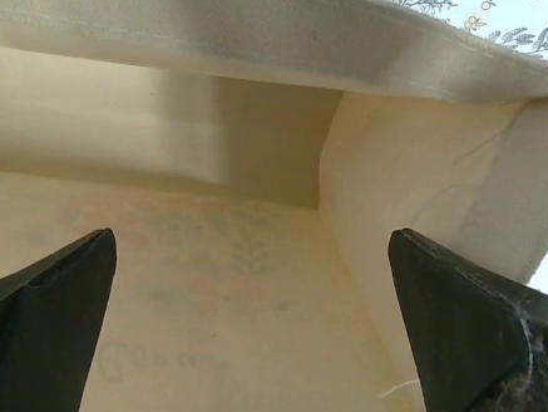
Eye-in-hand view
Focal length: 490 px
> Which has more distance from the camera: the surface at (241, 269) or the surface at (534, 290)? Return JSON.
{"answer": "surface at (241, 269)"}
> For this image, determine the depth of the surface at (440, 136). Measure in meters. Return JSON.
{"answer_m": 0.16}
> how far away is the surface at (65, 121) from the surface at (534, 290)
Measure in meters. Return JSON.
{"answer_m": 0.33}
